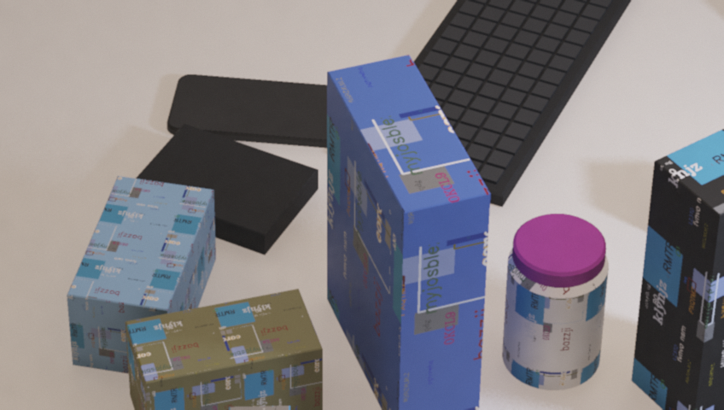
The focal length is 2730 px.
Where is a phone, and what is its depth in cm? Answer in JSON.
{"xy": [252, 109], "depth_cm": 219.1}
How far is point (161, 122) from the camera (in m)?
2.19
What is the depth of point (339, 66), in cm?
224.8
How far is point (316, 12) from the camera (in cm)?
230.3
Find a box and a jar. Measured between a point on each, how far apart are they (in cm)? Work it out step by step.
Box: at (227, 356), depth ≈ 188.3 cm
Jar: at (555, 301), depth ≈ 190.1 cm
Difference in the image plane ≈ 23.1 cm
Depth difference = 190.1 - 188.3 = 1.8 cm
Distance = sqrt(difference in the image plane^2 + depth difference^2) = sqrt(23.1^2 + 1.8^2) = 23.2 cm
